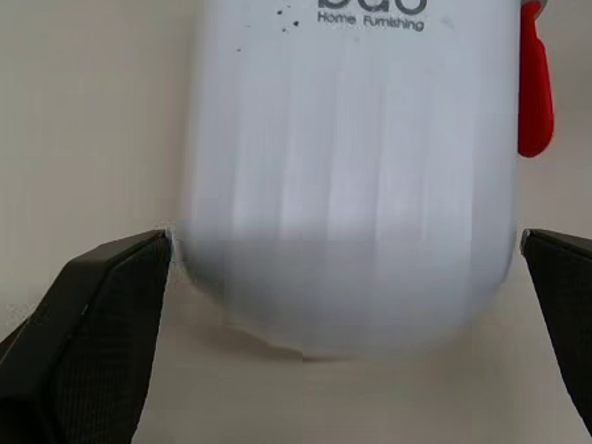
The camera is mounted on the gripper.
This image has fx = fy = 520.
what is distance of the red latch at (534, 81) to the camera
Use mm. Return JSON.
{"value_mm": 102}

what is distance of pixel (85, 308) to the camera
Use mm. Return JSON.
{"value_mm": 66}

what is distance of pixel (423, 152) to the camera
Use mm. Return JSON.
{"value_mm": 87}

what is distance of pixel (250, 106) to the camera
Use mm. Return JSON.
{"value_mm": 88}

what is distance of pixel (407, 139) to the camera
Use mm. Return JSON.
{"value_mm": 87}

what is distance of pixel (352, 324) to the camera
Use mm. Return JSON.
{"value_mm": 86}

